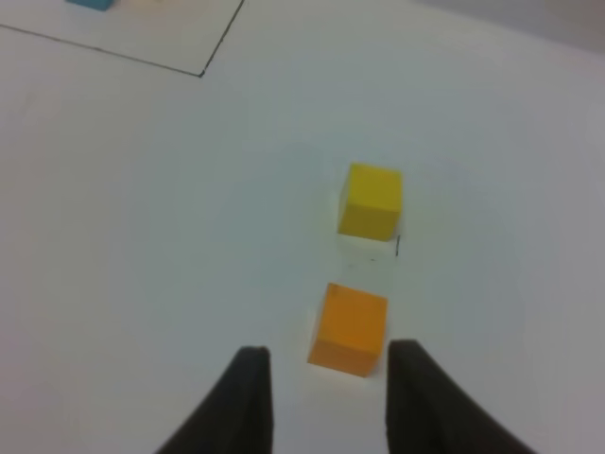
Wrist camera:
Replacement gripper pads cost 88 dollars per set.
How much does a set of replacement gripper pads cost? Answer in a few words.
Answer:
88 dollars
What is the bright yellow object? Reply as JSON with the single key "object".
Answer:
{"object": "cube"}
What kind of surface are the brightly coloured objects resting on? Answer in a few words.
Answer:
A plain, pale flat surface
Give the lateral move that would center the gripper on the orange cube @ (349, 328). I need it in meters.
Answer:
right: 0.03
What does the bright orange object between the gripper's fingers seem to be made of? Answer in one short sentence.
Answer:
It seems to be made of plastic or painted wood.
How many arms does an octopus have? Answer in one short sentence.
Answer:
An octopus has eight arms.
